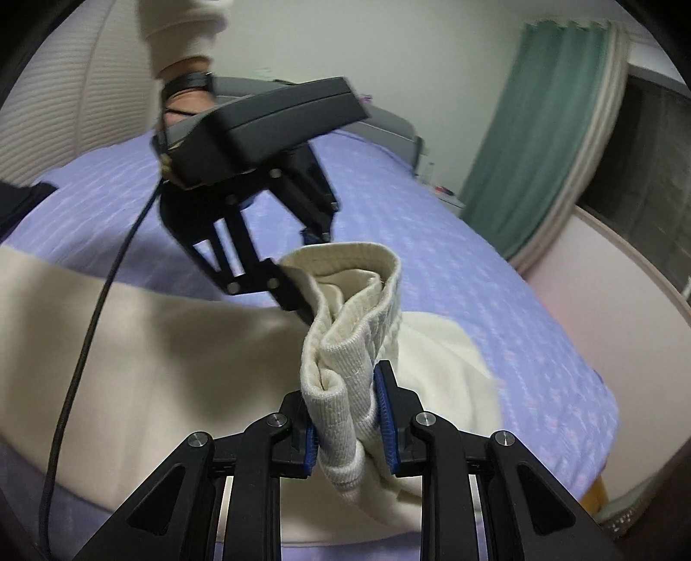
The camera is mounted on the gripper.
Depth comparison of the spot at pixel (409, 215) and the spot at pixel (537, 160): the farther is the spot at pixel (537, 160).
Of the spot at pixel (498, 350) and the spot at pixel (493, 267), the camera is closer to the spot at pixel (498, 350).
The spot at pixel (549, 347) lies at roughly 438 millimetres from the camera.
In this image, the depth of the spot at pixel (400, 127) is roughly 1749 millimetres.
